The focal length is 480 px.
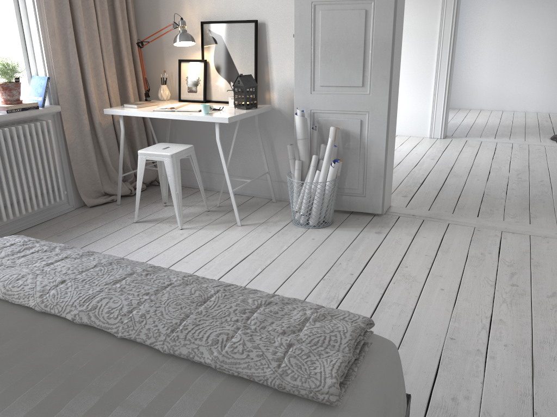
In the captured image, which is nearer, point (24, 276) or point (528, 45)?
point (24, 276)

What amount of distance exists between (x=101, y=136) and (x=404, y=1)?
2434 millimetres

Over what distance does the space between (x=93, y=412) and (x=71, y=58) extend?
311cm

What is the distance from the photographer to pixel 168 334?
1180 mm

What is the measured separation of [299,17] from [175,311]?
2.59m

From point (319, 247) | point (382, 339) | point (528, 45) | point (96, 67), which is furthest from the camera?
point (528, 45)

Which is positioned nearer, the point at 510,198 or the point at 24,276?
the point at 24,276

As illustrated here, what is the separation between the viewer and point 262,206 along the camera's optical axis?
12.6 feet

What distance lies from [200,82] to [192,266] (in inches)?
66.0

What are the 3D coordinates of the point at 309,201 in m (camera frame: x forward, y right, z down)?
(3.38, 0.22, -0.04)

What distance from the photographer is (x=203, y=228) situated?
3.41 metres

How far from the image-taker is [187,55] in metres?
3.94

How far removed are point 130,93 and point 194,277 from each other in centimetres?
290

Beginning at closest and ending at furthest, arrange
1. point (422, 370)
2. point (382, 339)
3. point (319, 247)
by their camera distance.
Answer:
point (382, 339), point (422, 370), point (319, 247)

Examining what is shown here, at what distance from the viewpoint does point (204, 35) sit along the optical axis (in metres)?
3.75

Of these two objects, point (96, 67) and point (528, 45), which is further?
point (528, 45)

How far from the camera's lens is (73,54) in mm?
3484

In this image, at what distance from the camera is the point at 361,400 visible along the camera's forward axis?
1.06 m

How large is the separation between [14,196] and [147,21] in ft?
5.90

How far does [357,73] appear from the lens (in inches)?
130

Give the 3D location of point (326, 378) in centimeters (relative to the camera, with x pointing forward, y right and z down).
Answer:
(103, 10, 37)

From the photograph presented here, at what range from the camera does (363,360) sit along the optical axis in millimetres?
1182

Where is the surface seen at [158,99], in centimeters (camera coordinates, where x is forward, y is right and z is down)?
(415, -104, -93)
